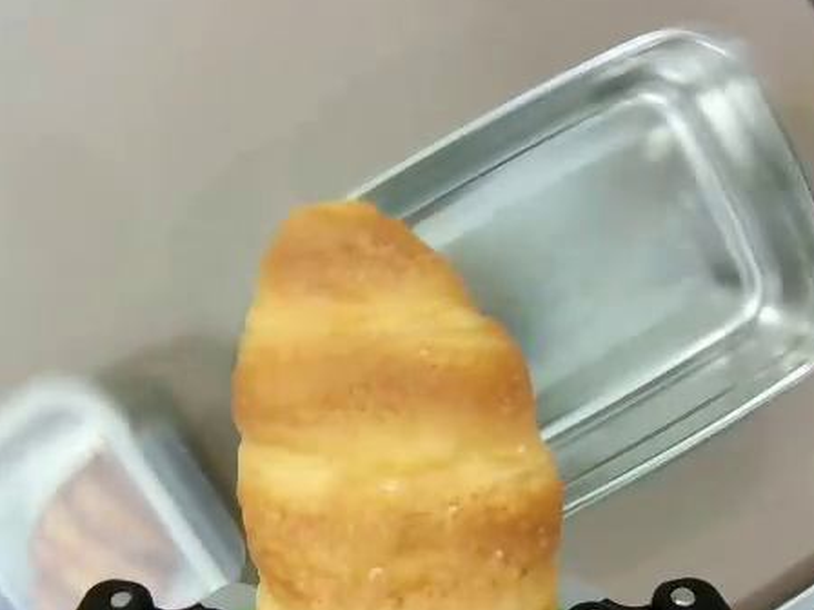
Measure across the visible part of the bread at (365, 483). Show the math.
Real span: about 4.8 cm
Edge pixels: (238, 491), (557, 471)
Span in pixels = sqrt((557 - 238)^2 + (491 - 471)^2) = 320 px
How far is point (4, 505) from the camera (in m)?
0.292
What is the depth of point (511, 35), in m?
0.238
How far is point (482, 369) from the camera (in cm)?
9.4
